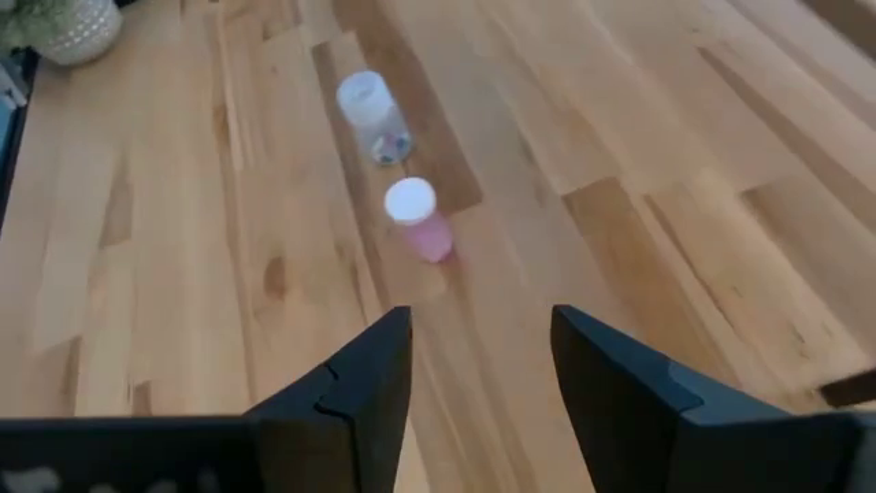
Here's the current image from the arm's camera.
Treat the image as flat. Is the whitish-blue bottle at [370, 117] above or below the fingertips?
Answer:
The whitish-blue bottle at [370, 117] appears above the fingertips in the image.
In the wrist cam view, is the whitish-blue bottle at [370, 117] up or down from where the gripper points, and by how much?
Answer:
3.6 cm up in the tool frame.
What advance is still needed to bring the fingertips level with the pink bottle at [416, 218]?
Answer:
Estimated 12.6 cm.
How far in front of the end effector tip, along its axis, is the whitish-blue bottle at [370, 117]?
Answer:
About 19.9 cm, forward only.
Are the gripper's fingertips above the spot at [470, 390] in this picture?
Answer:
Yes.
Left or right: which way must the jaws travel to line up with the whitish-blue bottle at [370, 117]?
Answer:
Hmm, left.
